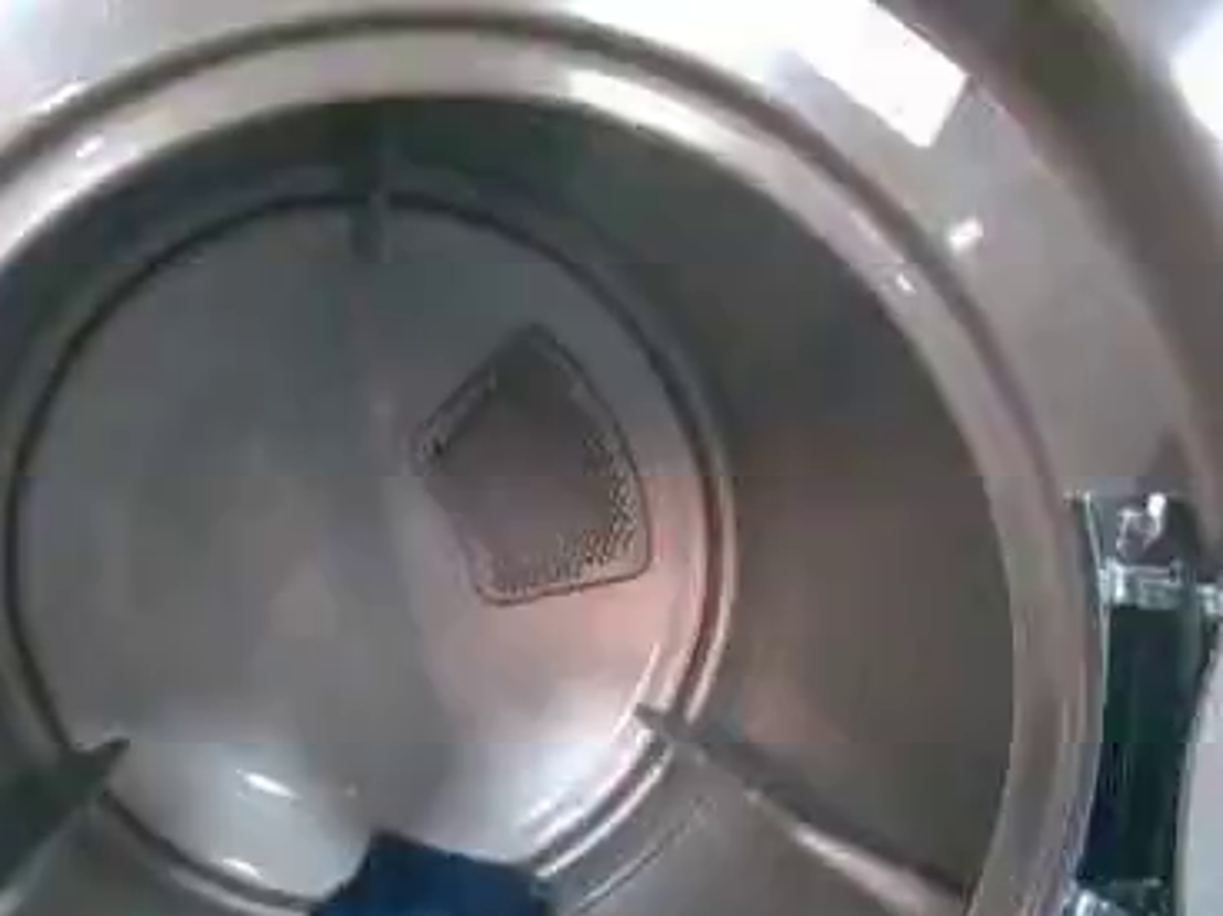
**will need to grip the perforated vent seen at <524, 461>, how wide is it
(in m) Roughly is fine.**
0.02 m

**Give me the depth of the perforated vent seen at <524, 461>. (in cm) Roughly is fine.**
14 cm

